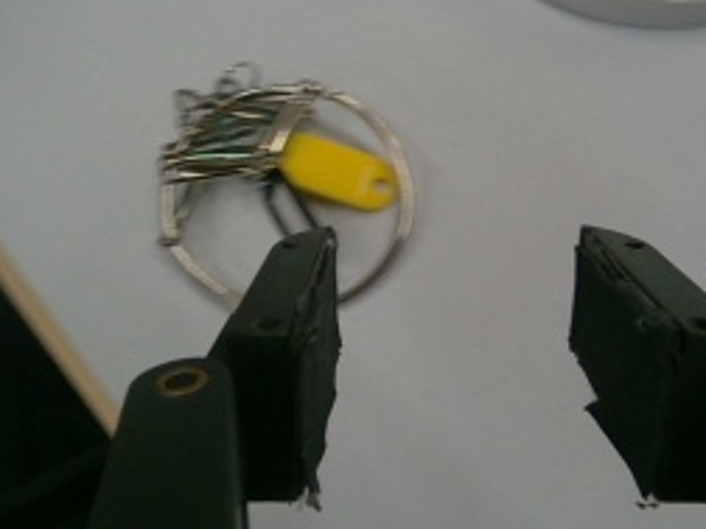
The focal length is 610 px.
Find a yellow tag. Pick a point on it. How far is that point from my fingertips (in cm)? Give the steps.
Where the fingertips would meet: pixel (453, 275), depth ≈ 11.2 cm
Yellow tag: pixel (334, 169), depth ≈ 22.7 cm
Forward = object depth - fingertip depth = 22.7 - 11.2 = 11.5 cm
Right of the fingertips ≈ -3.5 cm
Down from the fingertips ≈ -3.3 cm
Distance = sqrt(forward^2 + right^2 + down^2) = sqrt(11.5^2 + (-3.5)^2 + (-3.3)^2) = 12.5 cm
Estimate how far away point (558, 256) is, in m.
0.219
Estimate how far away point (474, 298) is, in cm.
21.5
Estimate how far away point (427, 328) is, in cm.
21.2
